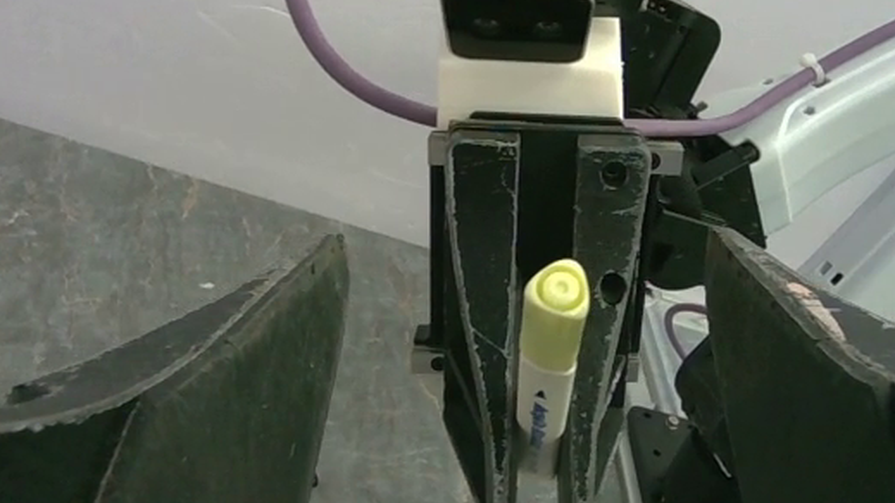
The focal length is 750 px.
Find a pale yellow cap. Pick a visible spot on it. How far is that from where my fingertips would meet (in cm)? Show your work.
Where the fingertips would meet: at (524, 245), depth ≈ 14.9 cm
Pale yellow cap: at (556, 295), depth ≈ 14.0 cm
Ahead = object depth - fingertip depth = 14.0 - 14.9 = -0.9 cm
Right of the fingertips ≈ 0.6 cm
Down from the fingertips ≈ 0.8 cm
Total distance = √(ahead² + right² + down²) = √((-0.9)² + 0.6² + 0.8²) = 1.3 cm
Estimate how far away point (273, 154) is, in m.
0.723
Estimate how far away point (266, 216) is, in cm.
67.4
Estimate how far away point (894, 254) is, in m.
0.429
